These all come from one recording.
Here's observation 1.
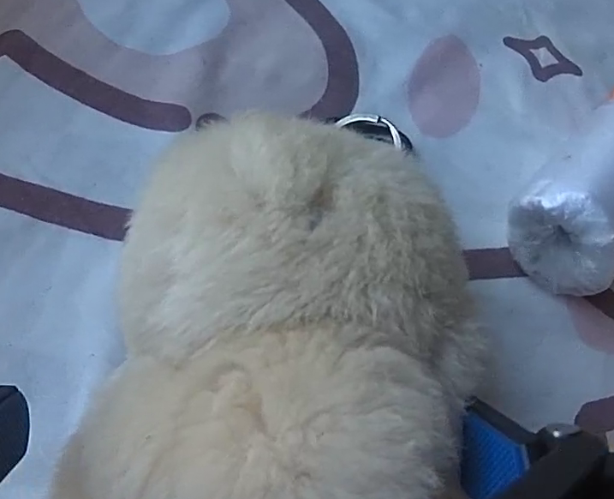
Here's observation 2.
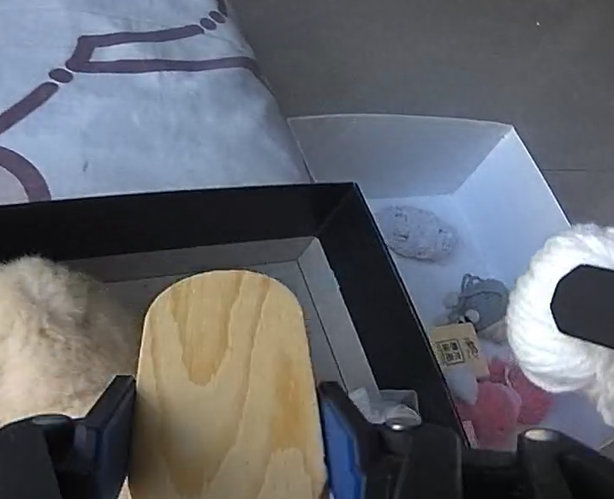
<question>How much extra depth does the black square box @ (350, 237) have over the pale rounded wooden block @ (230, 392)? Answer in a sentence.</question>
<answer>In this image, the black square box @ (350, 237) is behind the pale rounded wooden block @ (230, 392) by roughly 168 mm.</answer>
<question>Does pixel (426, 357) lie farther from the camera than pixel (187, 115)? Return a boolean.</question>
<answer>False</answer>
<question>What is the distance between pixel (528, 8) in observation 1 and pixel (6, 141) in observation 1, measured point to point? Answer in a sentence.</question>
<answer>Taking depth into account, pixel (528, 8) in observation 1 and pixel (6, 141) in observation 1 are 231 mm apart.</answer>
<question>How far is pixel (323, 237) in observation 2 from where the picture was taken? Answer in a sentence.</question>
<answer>From the lens, pixel (323, 237) in observation 2 is about 322 mm away.</answer>
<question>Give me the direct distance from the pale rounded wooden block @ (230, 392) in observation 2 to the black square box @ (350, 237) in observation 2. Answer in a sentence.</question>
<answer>The distance from the pale rounded wooden block @ (230, 392) in observation 2 to the black square box @ (350, 237) in observation 2 is 176 mm.</answer>
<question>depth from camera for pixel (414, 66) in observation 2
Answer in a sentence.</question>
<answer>The camera sees pixel (414, 66) in observation 2 at a depth of 827 mm.</answer>
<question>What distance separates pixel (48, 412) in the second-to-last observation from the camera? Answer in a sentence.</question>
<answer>Relative to the camera, pixel (48, 412) in the second-to-last observation sits at a depth of 169 mm.</answer>
